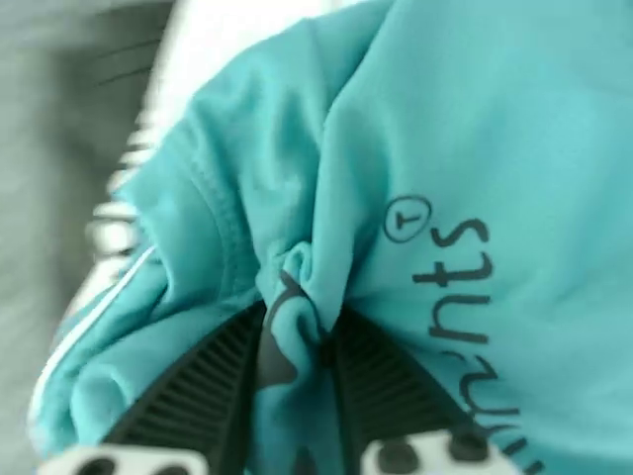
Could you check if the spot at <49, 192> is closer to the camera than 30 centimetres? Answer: Yes.
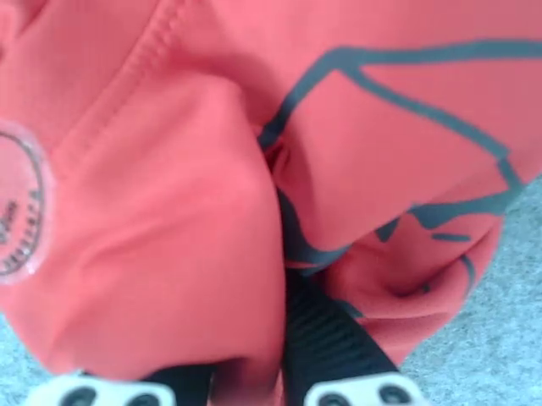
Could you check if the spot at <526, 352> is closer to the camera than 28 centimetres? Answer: Yes.
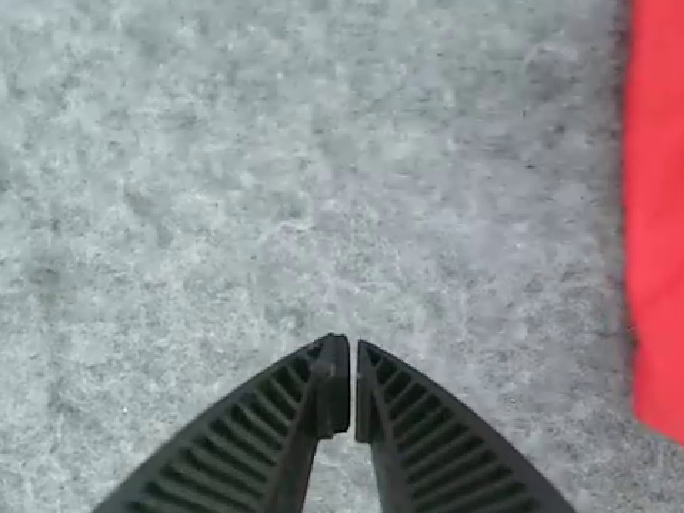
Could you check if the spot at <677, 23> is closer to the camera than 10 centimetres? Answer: No.
